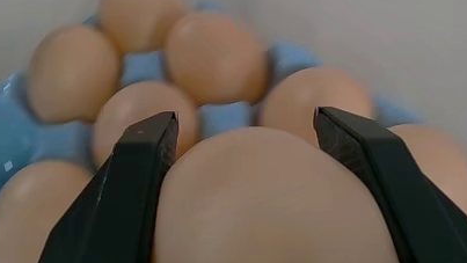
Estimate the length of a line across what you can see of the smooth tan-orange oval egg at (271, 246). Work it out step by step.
Real span ≈ 3.3 cm
Endpoints: (154, 246), (392, 246)
Apparent span = 392 - 154 = 238 px
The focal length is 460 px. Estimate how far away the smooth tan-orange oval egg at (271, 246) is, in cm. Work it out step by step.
Depth = focal length * real span / apparent span = 460 * 3.3 / 238 = 6.4 cm
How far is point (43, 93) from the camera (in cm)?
18.2
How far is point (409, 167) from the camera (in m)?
0.07
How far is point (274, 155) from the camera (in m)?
0.07
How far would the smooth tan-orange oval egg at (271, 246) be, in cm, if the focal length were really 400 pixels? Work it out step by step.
Depth = focal length * real span / apparent span = 400 * 3.3 / 238 = 5.5 cm
